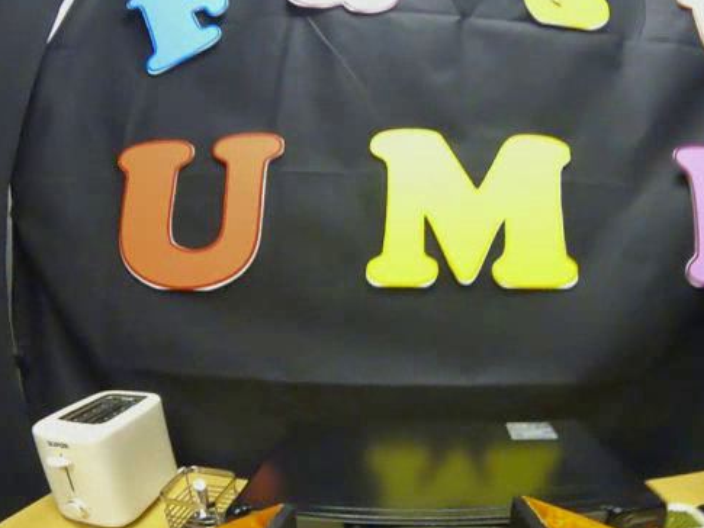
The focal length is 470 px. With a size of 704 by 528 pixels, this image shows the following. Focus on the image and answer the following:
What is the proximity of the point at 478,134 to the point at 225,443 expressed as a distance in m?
0.738

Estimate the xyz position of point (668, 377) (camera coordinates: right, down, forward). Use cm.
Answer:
(53.1, 20.9, 62.8)

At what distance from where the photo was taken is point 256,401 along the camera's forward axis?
27.74 inches

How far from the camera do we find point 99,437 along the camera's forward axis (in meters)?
0.454

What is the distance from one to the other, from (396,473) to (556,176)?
0.607m

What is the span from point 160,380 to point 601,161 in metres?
0.878

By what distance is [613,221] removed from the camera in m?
0.687

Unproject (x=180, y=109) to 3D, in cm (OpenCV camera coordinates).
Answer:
(-33.1, -33.8, 80.2)

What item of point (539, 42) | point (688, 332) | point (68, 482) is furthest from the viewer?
point (539, 42)

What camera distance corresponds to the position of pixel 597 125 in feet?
2.384

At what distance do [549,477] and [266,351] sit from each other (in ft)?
1.659

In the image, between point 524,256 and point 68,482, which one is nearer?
point 68,482

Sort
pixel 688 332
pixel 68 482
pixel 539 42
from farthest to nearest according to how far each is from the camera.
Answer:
pixel 539 42 → pixel 688 332 → pixel 68 482

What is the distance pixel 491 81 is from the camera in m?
0.766

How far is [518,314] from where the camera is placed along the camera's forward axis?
2.217 ft

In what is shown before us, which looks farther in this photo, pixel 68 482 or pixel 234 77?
pixel 234 77

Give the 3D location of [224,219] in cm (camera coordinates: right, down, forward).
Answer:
(-21.6, -8.7, 76.0)

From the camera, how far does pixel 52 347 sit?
774 millimetres

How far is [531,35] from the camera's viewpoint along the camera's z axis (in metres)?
0.761

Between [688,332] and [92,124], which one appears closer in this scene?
[688,332]

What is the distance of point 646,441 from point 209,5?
51.19 inches

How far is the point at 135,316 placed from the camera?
2.447 feet

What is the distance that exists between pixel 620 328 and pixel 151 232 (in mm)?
810
